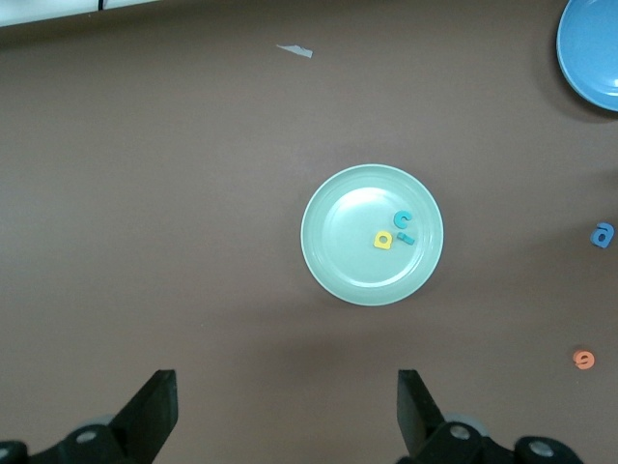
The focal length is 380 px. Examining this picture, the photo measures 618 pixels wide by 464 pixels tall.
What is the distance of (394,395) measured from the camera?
552 mm

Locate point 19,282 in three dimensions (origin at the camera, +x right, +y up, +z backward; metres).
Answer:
(-0.451, -0.072, -0.572)

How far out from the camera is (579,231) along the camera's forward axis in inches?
20.90

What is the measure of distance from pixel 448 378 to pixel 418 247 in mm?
199

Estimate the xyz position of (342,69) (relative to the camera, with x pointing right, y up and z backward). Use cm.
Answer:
(4.4, 24.0, -53.6)

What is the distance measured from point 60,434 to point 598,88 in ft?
3.106

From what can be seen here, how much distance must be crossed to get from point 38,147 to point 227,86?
0.304 m

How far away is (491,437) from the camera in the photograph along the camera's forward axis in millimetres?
548

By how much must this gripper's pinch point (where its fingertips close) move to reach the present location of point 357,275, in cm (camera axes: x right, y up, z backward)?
(7.6, 0.7, -37.6)

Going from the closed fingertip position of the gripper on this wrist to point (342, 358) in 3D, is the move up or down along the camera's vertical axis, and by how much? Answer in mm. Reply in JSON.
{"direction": "down", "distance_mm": 118}

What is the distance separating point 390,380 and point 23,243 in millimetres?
595

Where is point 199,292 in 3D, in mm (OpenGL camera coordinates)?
(-169, -84, -559)

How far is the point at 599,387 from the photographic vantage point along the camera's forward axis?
1.767ft

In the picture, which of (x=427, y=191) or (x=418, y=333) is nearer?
(x=427, y=191)

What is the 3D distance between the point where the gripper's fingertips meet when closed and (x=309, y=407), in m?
0.439

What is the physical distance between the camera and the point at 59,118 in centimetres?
55.9

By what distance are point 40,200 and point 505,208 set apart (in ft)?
2.275

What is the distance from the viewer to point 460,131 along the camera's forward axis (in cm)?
53.3

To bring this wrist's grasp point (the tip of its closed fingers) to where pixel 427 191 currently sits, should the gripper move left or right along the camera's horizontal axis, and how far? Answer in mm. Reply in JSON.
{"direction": "right", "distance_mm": 167}

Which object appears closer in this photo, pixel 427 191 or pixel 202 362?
pixel 427 191

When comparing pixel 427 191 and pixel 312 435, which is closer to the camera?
pixel 427 191

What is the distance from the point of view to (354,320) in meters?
0.551

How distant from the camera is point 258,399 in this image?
0.562 meters

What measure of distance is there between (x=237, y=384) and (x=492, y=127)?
0.531 meters

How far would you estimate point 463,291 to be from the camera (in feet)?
1.778
